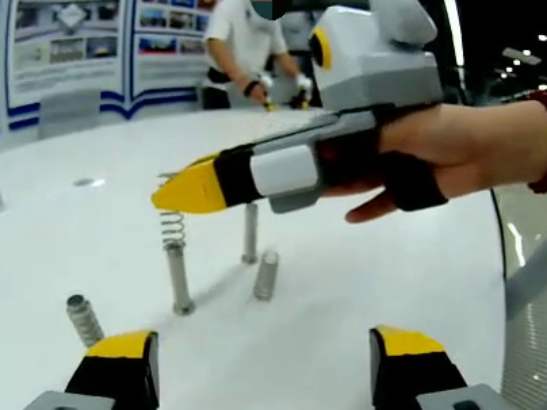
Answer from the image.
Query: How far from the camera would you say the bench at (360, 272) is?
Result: 26.6 cm or so.
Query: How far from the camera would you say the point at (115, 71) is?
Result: 181.1 cm or so.
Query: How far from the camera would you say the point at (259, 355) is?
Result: 17.6 cm or so.
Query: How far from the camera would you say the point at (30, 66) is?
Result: 124.6 cm or so.
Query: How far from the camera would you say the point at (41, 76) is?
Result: 134.4 cm or so.
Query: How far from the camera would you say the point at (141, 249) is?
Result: 27.3 cm or so.
